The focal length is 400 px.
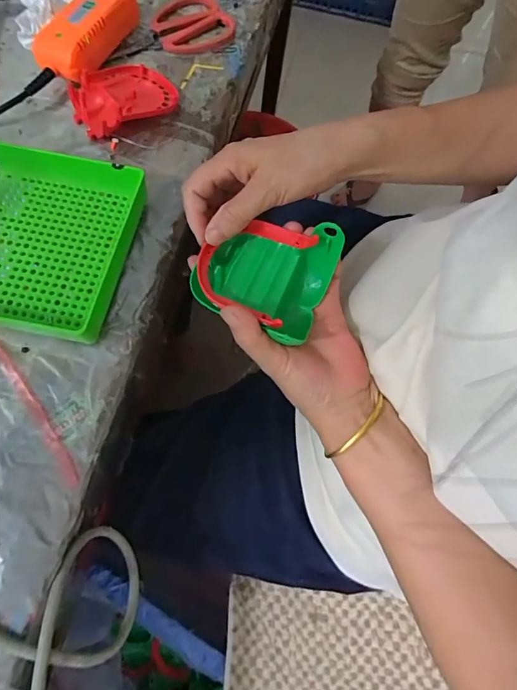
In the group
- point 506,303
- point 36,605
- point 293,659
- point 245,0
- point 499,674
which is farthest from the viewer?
point 293,659

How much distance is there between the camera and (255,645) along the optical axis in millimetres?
517

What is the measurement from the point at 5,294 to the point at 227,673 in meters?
0.47

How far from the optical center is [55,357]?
31.5 centimetres

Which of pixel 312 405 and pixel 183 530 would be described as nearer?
pixel 312 405

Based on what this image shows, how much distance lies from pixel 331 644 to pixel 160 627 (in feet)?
0.63

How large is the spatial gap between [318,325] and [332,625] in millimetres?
356

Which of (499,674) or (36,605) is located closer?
(499,674)

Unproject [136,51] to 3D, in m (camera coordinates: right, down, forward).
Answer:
(-0.132, -0.323, 0.383)

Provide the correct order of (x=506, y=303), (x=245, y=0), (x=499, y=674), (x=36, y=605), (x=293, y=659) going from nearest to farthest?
(x=506, y=303)
(x=499, y=674)
(x=36, y=605)
(x=245, y=0)
(x=293, y=659)

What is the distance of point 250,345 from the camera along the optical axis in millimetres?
276

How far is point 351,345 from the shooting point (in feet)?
1.03

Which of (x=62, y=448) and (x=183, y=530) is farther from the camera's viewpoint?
(x=183, y=530)

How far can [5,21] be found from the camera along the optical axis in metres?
0.38

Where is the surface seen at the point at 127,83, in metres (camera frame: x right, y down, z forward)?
(-0.132, -0.269, 0.362)

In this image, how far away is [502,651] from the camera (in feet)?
0.86

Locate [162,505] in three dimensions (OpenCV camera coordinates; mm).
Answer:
(-92, 144, 420)

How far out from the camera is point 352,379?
31.0 cm

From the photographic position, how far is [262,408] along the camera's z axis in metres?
0.45

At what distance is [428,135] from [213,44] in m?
0.27

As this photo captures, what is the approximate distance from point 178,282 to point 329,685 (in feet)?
1.53

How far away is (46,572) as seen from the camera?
0.29m

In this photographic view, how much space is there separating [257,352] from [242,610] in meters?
0.38
